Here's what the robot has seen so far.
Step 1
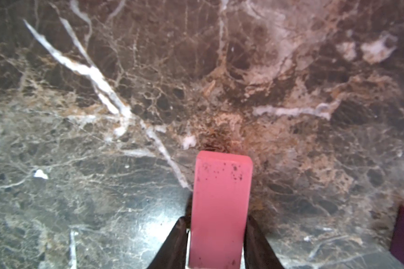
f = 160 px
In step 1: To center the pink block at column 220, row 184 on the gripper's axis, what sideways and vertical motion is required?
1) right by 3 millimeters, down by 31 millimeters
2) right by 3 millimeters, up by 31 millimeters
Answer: 2
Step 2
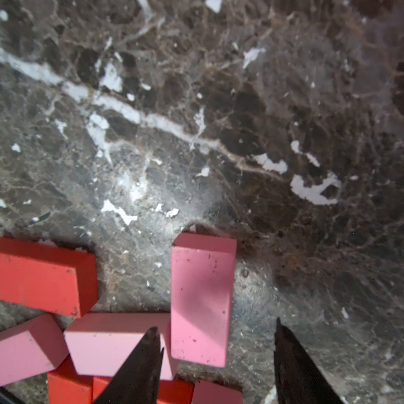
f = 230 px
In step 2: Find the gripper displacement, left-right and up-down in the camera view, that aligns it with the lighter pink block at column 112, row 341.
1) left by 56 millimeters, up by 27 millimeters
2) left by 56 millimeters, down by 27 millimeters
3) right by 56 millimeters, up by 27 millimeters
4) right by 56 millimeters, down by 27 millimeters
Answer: 2
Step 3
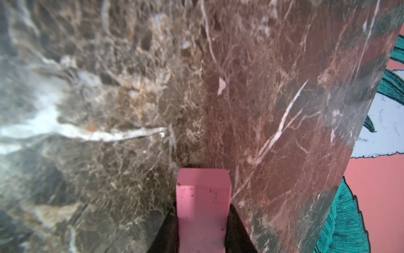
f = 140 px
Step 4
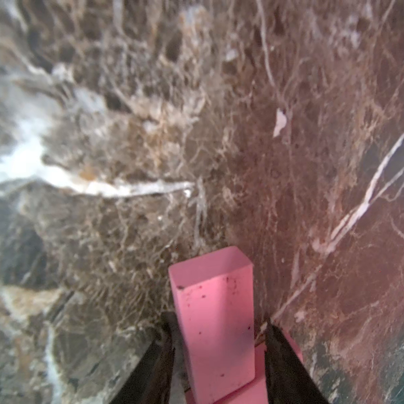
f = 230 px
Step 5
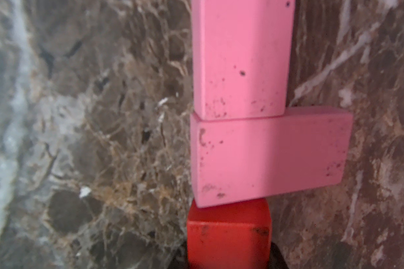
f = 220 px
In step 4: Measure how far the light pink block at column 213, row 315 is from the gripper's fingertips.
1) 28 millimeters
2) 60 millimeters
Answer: 1
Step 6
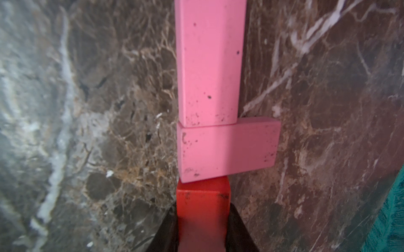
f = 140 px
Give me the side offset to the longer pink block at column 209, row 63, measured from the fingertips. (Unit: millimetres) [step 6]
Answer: right by 4 millimeters
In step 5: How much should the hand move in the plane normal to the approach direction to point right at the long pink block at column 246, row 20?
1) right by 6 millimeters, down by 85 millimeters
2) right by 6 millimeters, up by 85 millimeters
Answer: 2
